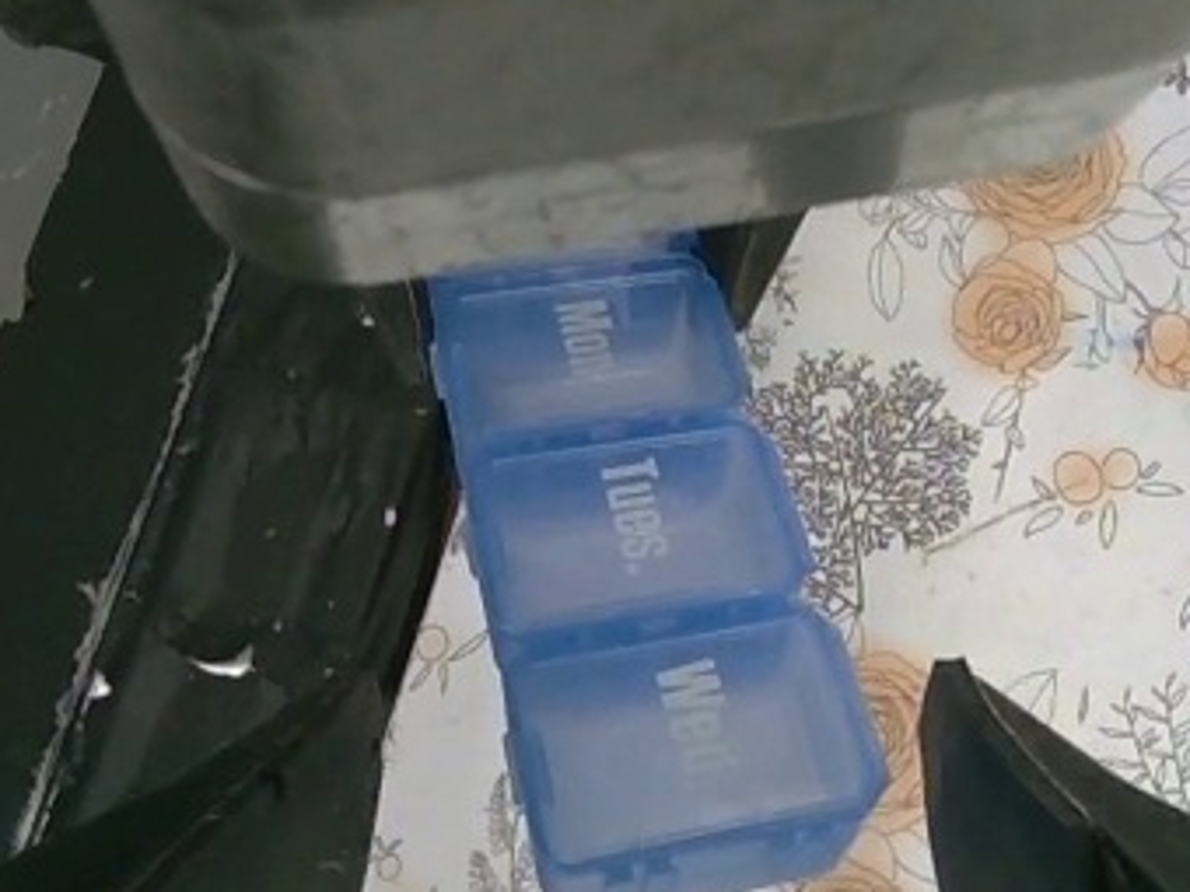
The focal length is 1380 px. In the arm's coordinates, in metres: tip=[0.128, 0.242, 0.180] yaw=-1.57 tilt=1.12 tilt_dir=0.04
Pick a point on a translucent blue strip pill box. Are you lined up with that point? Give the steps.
Translucent blue strip pill box: pixel (687, 725)
Going straight down, the gripper lands at: (653, 711)
Offset right in the picture ≈ 0.003 m
Offset up in the picture ≈ -0.002 m
Picture right, in the arm's axes = (cos(yaw), sin(yaw)) = (cos(-1.57), sin(-1.57)) = (0.001, -1.000)
Picture up, in the arm's axes = (-sin(yaw), cos(yaw)) = (1.000, 0.001)
Move = offset right · picture right + offset up · picture up = 0.003 · (0.001, -1.000) + (-0.002) · (1.000, 0.001) = (-0.002, -0.003) m
New position = tip + move = (0.128, 0.242) + (-0.002, -0.003) = (0.126, 0.239) m
Distance to move = √((-0.002)² + (-0.003)²) = 0.004 m
Lined up (within 0.02 m)? 0.004 < 0.02, so yes
